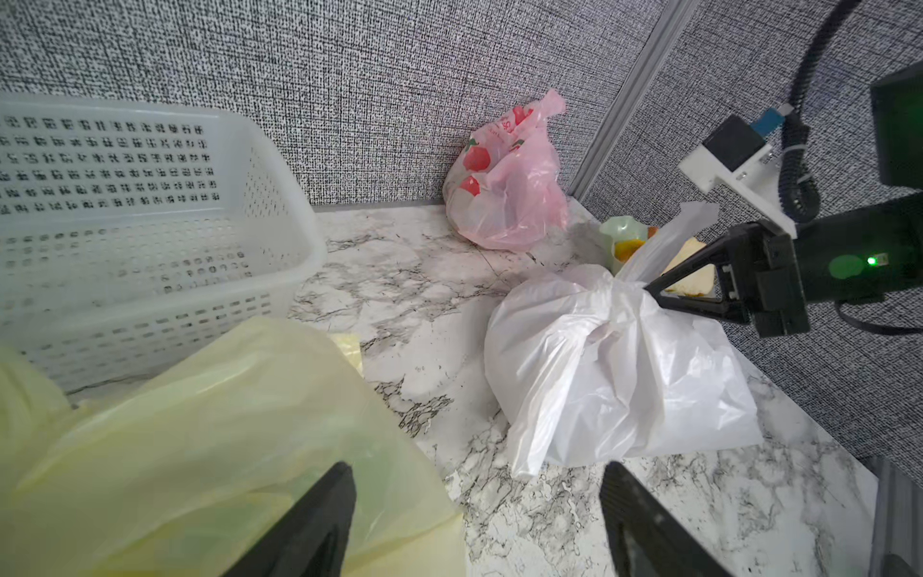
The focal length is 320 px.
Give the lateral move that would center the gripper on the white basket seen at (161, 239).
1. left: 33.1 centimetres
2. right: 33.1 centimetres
1

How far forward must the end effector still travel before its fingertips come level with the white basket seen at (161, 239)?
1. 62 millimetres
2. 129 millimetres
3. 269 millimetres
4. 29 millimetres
3

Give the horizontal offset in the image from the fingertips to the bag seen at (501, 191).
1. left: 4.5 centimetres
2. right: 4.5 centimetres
2

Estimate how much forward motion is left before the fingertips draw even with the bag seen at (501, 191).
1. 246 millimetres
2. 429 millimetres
2

